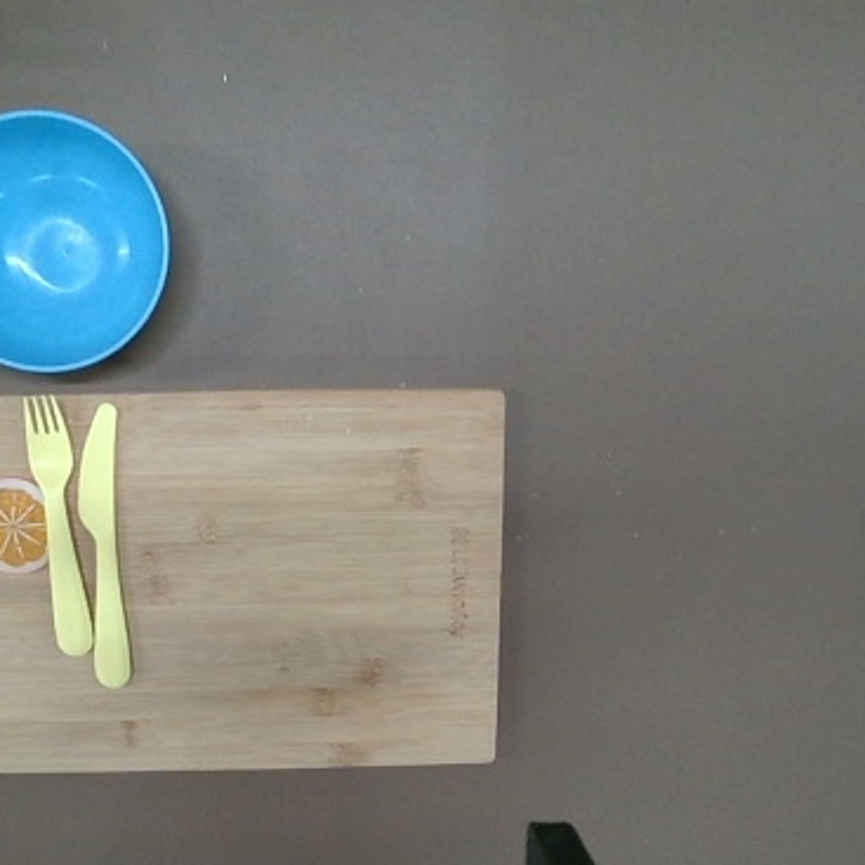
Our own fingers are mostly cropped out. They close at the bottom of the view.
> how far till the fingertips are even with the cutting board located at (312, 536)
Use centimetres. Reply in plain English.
I'd say 39.0 cm.
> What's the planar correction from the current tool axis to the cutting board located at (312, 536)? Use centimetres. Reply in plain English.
That's 0.7 cm to the right and 0.5 cm up.
